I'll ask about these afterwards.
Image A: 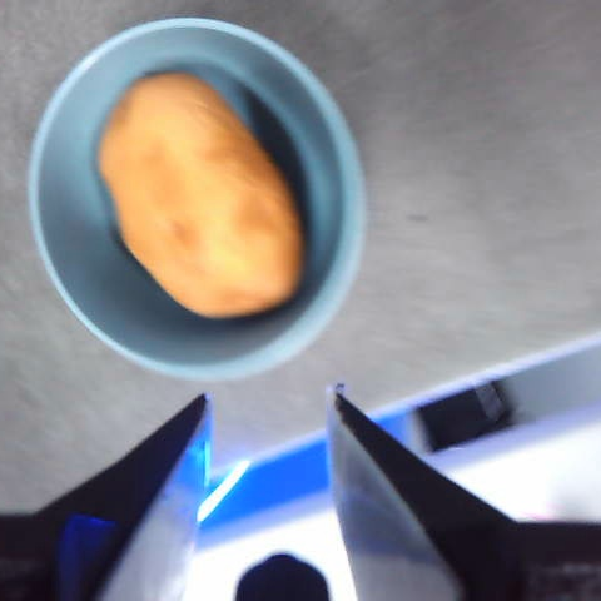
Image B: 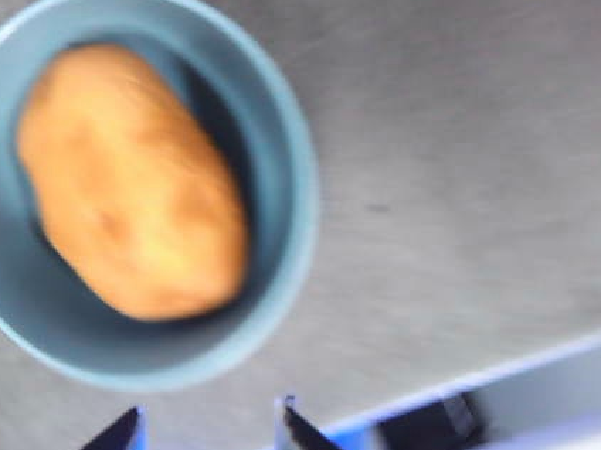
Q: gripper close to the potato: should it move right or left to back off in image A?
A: right
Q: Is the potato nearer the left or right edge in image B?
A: left
